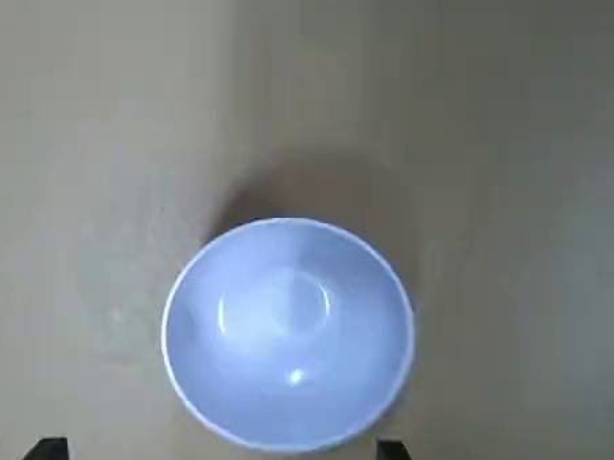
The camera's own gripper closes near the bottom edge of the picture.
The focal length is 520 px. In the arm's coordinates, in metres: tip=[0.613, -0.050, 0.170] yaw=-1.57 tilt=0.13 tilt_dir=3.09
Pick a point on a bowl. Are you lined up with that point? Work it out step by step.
Bowl: at (287, 328)
Spot straight below the gripper: (245, 291)
Offset right in the image ≈ 0.026 m
Offset up in the image ≈ -0.025 m
Image right, in the arm's axes = (cos(yaw), sin(yaw)) = (cos(-1.57), sin(-1.57)) = (0.001, -1.000)
Image up, in the arm's axes = (-sin(yaw), cos(yaw)) = (1.000, 0.001)
Move = offset right × image right + offset up × image up = 0.026 × (0.001, -1.000) + (-0.025) × (1.000, 0.001) = (-0.025, -0.026) m
Target = tip + move = (0.613, -0.050) + (-0.025, -0.026) = (0.588, -0.076) m
Distance to move = √((-0.025)² + (-0.026)²) = 0.036 m
Lined up (within 0.02 m)? 0.036 ≥ 0.02, so no
